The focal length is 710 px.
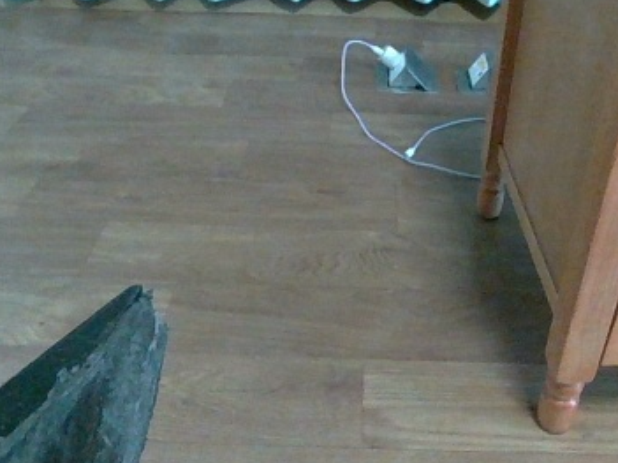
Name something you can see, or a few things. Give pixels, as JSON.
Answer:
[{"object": "white cable", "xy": [356, 115]}]

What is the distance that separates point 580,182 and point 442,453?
307 mm

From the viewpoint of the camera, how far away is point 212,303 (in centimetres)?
89.2

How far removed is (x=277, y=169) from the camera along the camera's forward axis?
1129 mm

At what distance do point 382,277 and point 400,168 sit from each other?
267mm

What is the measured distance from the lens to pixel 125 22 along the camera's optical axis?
1.676m

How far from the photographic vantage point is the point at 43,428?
75mm

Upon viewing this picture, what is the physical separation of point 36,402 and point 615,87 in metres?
0.479

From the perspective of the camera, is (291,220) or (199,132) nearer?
(291,220)

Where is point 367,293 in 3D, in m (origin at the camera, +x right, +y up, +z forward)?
(0.075, -0.076, 0.893)

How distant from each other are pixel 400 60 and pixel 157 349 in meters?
1.343

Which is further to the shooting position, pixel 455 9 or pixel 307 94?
pixel 455 9

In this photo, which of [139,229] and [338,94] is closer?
[139,229]

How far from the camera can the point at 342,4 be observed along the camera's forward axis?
1735 mm

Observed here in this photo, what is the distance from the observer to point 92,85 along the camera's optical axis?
4.568ft

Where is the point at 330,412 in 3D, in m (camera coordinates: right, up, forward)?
(0.024, -0.188, 0.751)

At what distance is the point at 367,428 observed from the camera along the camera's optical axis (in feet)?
2.402

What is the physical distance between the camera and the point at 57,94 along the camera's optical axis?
1.367 metres
